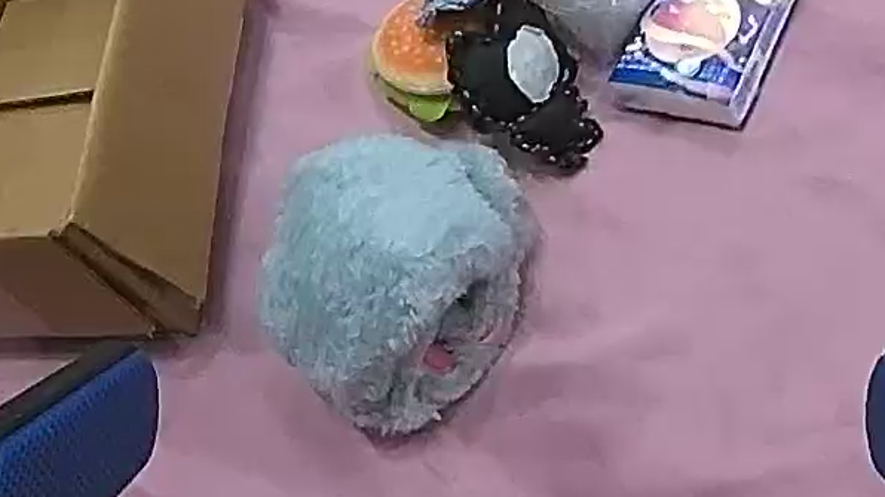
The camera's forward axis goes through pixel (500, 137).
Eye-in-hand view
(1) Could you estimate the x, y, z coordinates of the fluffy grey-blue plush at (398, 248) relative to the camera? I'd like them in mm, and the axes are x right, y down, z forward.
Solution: (-31, 46, 312)
